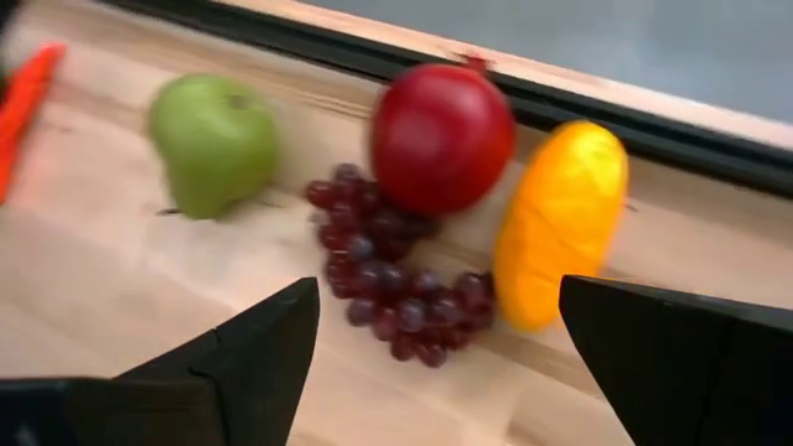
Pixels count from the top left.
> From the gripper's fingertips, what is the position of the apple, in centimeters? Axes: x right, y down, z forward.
(0.8, -5.9, 8.1)
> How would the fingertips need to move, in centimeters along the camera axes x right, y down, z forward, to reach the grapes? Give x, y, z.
(-1.8, 0.5, 10.7)
